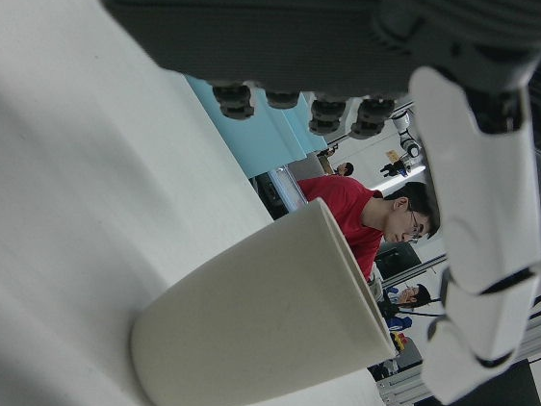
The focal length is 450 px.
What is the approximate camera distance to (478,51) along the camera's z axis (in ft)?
0.22

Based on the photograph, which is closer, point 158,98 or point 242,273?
point 242,273

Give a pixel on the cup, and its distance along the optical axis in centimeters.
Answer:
(262, 322), 17.4 centimeters

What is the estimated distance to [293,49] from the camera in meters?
0.08

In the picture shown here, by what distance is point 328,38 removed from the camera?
0.08m

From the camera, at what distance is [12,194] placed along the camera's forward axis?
18.2 centimetres

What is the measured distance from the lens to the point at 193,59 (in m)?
0.09

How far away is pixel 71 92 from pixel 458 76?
0.25m

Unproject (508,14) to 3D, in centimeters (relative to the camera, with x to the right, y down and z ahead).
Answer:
(3.3, -2.6, 6.0)

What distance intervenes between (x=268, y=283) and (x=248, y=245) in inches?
0.94

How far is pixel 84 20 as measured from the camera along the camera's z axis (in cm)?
33.1

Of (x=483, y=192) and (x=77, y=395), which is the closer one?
(x=483, y=192)

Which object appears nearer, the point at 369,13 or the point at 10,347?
the point at 369,13

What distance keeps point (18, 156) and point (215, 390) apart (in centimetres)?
13.1

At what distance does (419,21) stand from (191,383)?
16.8 cm

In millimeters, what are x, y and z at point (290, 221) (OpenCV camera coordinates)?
(9, 8, 192)

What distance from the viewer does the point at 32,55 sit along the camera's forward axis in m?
0.24

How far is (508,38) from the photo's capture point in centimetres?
6.2
